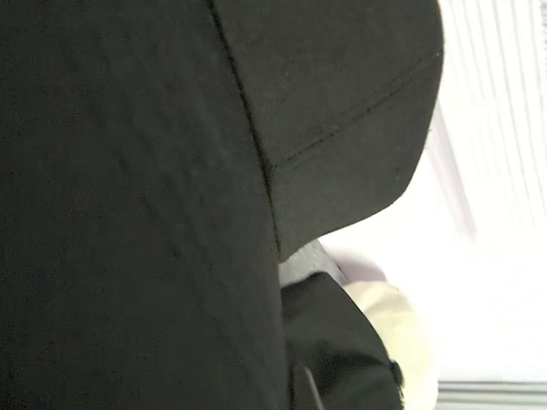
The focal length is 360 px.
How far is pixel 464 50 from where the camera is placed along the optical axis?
1.107 feet

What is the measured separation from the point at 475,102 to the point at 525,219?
0.612ft

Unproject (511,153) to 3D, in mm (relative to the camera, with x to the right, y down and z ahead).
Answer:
(263, -55, 407)

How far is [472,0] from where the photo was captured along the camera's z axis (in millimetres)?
307

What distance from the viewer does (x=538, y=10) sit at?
30.5 cm

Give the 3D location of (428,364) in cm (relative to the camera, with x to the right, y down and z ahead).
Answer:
(19.3, 18.5, 47.1)

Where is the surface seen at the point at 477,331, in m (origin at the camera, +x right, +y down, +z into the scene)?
(0.359, 0.207, 0.664)

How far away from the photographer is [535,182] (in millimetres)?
431

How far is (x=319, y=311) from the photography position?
0.783 ft

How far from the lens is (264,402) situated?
71 mm

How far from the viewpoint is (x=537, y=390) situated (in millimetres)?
751

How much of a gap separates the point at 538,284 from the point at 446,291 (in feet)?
0.408

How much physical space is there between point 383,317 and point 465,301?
217 millimetres

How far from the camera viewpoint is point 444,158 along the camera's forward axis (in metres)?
0.419

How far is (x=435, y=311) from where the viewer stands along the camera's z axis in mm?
637
